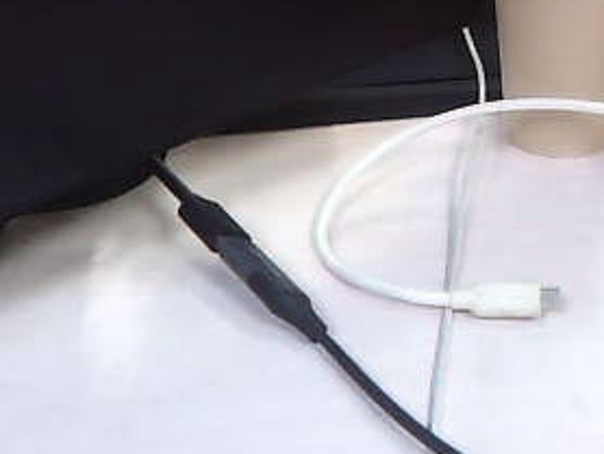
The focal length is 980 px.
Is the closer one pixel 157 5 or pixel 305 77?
pixel 157 5

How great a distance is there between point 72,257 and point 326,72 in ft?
0.441

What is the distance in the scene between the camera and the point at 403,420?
0.314 meters

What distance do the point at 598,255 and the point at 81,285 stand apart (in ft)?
0.679

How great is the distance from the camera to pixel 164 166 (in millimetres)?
436

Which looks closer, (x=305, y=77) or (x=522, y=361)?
(x=522, y=361)

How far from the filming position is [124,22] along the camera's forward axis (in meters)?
0.360

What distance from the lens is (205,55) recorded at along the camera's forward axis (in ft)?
1.269

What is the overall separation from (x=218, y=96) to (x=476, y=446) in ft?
0.580

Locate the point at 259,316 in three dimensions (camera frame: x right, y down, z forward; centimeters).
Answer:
(-1.6, 3.4, 37.3)

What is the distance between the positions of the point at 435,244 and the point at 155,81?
130mm

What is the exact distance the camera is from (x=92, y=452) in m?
0.321

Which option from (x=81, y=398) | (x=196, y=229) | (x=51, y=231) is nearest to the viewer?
(x=81, y=398)

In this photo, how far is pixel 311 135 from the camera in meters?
0.494

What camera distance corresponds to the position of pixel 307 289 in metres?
0.384

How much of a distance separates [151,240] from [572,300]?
0.177 meters

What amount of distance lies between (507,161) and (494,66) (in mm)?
86

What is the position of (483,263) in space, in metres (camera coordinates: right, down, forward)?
(0.072, 0.015, 0.388)

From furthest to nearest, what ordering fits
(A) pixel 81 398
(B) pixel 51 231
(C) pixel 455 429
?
(B) pixel 51 231, (A) pixel 81 398, (C) pixel 455 429

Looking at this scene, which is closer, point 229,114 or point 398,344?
point 398,344

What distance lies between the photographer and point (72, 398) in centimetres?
34.3

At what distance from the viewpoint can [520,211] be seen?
419 mm

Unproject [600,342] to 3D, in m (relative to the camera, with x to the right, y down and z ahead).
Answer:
(0.105, 0.040, 0.344)
